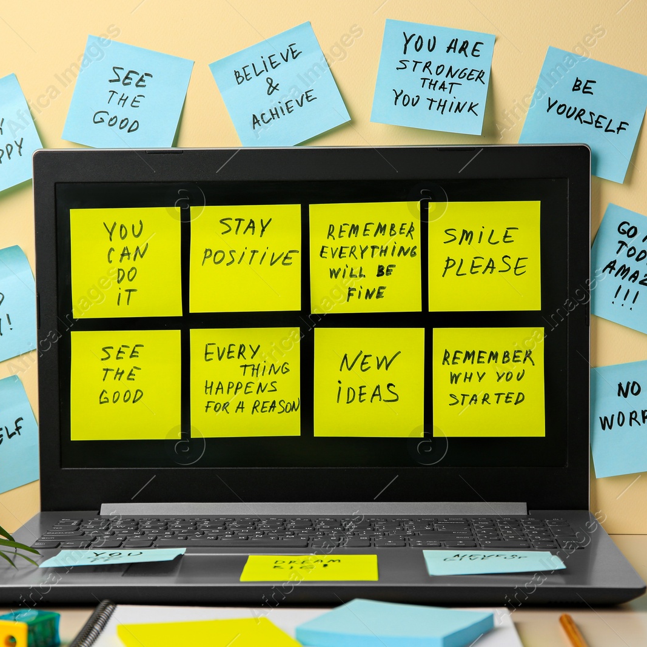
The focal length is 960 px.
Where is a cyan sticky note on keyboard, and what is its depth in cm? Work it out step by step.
Location: (490, 562)
Edges: (425, 562), (563, 562)
Apparent span = 563 - 425 = 138 px
Physical span ~ 7.6 cm
Distance = focal length * physical span / apparent span = 960 * 7.6 / 138 = 52.9 cm
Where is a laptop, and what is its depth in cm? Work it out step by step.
Location: (312, 373)
Edges: (40, 382), (589, 368)
Apparent span = sqrt((589 - 40)**2 + (382 - 368)**2) = 549 px
Physical span ~ 38.0 cm
Distance = focal length * physical span / apparent span = 960 * 38.0 / 549 = 66.4 cm
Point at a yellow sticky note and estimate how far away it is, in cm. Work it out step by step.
Location: (310, 569)
Edges: (242, 569), (376, 567)
Apparent span = sqrt((376 - 242)**2 + (569 - 567)**2) = 134 px
Physical span ~ 7.4 cm
Distance = focal length * physical span / apparent span = 960 * 7.4 / 134 = 53.0 cm
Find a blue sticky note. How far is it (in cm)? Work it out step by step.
Location: (110, 557)
Edges: (40, 563), (184, 553)
Apparent span = sqrt((184 - 40)**2 + (563 - 553)**2) = 144 px
Physical span ~ 8.1 cm
Distance = focal length * physical span / apparent span = 960 * 8.1 / 144 = 54.0 cm
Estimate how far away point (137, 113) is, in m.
0.70
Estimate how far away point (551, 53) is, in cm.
68.3
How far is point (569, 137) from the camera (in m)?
0.68
